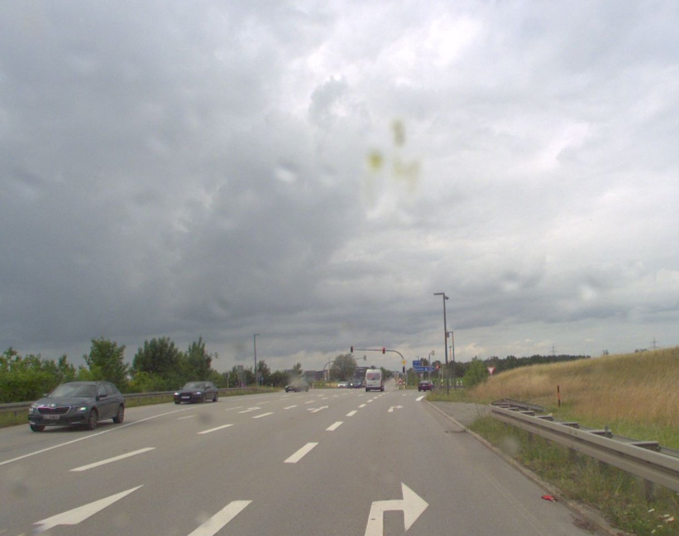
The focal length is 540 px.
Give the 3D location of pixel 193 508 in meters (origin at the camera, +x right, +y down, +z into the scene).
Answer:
(-1.76, 2.87, 6.32)

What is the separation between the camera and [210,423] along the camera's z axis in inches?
782

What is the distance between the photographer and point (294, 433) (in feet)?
50.4

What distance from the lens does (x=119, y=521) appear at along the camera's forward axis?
5897 mm

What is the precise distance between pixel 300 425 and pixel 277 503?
1203 centimetres

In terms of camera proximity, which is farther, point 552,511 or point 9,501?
point 9,501

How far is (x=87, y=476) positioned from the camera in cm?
890

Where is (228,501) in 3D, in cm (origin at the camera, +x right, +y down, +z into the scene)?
(-142, 297, 673)

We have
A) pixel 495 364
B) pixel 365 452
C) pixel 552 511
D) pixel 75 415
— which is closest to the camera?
pixel 552 511

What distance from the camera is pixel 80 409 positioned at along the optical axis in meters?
17.2

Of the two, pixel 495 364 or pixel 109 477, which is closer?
pixel 109 477

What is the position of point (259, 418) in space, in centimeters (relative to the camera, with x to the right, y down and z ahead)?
(-322, 608, 2172)

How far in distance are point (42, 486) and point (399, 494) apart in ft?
18.0

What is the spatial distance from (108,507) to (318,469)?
3.52 m

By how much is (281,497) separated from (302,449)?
490cm

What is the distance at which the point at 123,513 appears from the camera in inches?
246

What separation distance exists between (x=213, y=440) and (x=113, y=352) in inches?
1277

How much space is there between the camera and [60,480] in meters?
8.62

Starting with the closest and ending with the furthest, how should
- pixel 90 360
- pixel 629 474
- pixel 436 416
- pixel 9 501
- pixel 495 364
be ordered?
pixel 629 474 < pixel 9 501 < pixel 436 416 < pixel 90 360 < pixel 495 364

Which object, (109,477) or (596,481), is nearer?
(596,481)

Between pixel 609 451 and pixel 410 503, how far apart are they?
94.6 inches

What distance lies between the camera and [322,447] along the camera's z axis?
12159mm

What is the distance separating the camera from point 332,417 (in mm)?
21913
